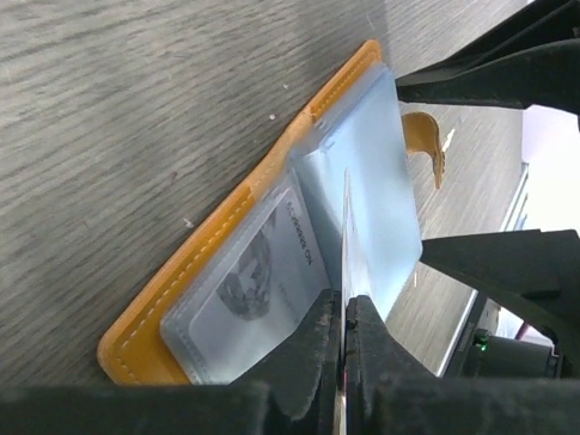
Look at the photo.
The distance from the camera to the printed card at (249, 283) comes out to 139 mm.
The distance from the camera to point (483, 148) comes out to 398 mm.
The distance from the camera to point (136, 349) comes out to 115 mm.
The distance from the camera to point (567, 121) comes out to 556 mm.
